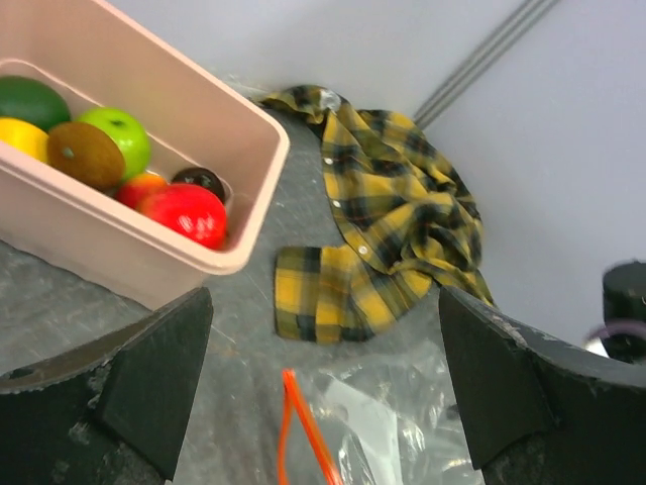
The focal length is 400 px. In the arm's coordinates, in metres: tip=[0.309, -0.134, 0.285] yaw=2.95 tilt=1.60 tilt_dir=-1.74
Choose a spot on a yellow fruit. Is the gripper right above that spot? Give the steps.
Yellow fruit: pixel (18, 133)
Going straight down, the gripper lands at: (134, 452)
Offset right in the picture ≈ -0.175 m
Offset up in the picture ≈ 0.194 m
Picture right, in the arm's axes = (cos(yaw), sin(yaw)) = (cos(2.95), sin(2.95)) = (-0.982, 0.190)
Picture up, in the arm's axes = (-sin(yaw), cos(yaw)) = (-0.190, -0.982)
Move = offset right × picture right + offset up × picture up = -0.175 × (-0.982, 0.190) + 0.194 × (-0.190, -0.982) = (0.135, -0.224) m
New position = tip + move = (0.309, -0.134) + (0.135, -0.224) = (0.444, -0.358) m
Length of the move = √(0.135² + (-0.224)²) = 0.262 m
Lined up (within 0.02 m)? 0.262 ≥ 0.02, so no
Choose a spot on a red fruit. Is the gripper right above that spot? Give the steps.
Red fruit: pixel (187, 207)
Going straight down, the gripper lands at: (134, 452)
Offset right in the picture ≈ -0.039 m, ignoring height (the point only appears right of the landing spot because of the viewpoint)
Offset up in the picture ≈ 0.146 m
Picture right, in the arm's axes = (cos(yaw), sin(yaw)) = (cos(2.95), sin(2.95)) = (-0.982, 0.190)
Picture up, in the arm's axes = (-sin(yaw), cos(yaw)) = (-0.190, -0.982)
Move = offset right × picture right + offset up × picture up = -0.039 × (-0.982, 0.190) + 0.146 × (-0.190, -0.982) = (0.011, -0.151) m
New position = tip + move = (0.309, -0.134) + (0.011, -0.151) = (0.320, -0.285) m
Length of the move = √(0.011² + (-0.151)²) = 0.151 m
Lined up (within 0.02 m)? 0.151 ≥ 0.02, so no
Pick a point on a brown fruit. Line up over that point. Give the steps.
Brown fruit: pixel (82, 151)
Going straight down, the gripper lands at: (134, 452)
Offset right in the picture ≈ -0.127 m
Offset up in the picture ≈ 0.183 m
Picture right, in the arm's axes = (cos(yaw), sin(yaw)) = (cos(2.95), sin(2.95)) = (-0.982, 0.190)
Picture up, in the arm's axes = (-sin(yaw), cos(yaw)) = (-0.190, -0.982)
Move = offset right × picture right + offset up × picture up = -0.127 × (-0.982, 0.190) + 0.183 × (-0.190, -0.982) = (0.090, -0.204) m
New position = tip + move = (0.309, -0.134) + (0.090, -0.204) = (0.399, -0.338) m
Length of the move = √(0.090² + (-0.204)²) = 0.223 m
Lined up to begin with (within 0.02 m)? 0.223 ≥ 0.02, so no
